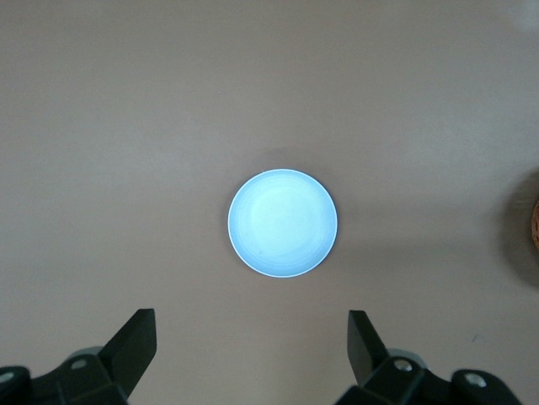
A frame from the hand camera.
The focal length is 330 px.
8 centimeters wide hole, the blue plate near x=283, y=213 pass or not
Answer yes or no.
No.
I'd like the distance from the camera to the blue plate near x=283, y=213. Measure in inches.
The z-distance from the camera to the blue plate near x=283, y=213 is 24 inches.
